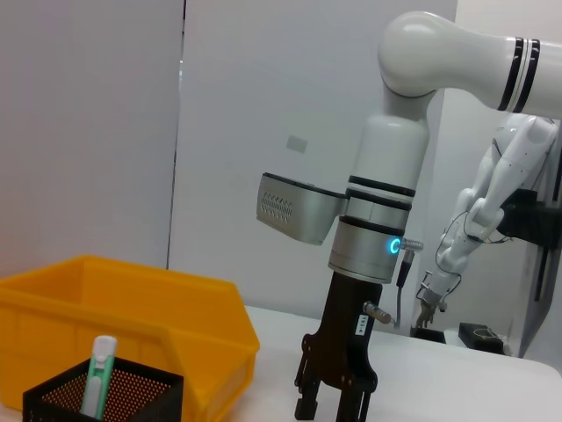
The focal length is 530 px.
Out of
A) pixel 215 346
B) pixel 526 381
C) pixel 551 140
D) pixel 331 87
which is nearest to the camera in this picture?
pixel 215 346

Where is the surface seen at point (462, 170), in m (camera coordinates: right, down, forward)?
(0.826, -0.189, 2.371)

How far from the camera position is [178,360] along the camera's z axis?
41.9 cm

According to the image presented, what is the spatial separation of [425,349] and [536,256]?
1340 millimetres

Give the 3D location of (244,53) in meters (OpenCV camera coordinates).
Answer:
(-0.045, -0.241, 0.808)

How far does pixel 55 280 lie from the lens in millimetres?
551

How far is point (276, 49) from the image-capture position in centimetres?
79.6

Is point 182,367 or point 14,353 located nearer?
point 182,367

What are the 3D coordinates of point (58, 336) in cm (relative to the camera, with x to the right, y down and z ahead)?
(-18.4, 10.5, 45.8)

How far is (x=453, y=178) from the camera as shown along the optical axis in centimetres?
238.4

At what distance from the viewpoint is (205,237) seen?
86.3cm

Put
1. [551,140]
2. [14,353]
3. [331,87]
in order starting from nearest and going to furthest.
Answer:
[14,353] < [331,87] < [551,140]

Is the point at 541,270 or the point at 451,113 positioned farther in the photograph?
the point at 451,113

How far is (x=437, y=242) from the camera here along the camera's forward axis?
2438 millimetres

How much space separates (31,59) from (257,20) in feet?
1.164

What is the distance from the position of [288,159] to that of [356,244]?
0.386 metres

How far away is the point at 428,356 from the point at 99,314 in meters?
0.459

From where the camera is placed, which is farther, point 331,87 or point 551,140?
point 551,140

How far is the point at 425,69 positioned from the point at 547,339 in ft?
5.667

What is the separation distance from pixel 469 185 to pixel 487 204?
60.9 cm

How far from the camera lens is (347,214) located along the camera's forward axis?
0.459 meters

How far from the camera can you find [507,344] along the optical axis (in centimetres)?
200.1

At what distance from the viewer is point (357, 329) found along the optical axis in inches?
17.80
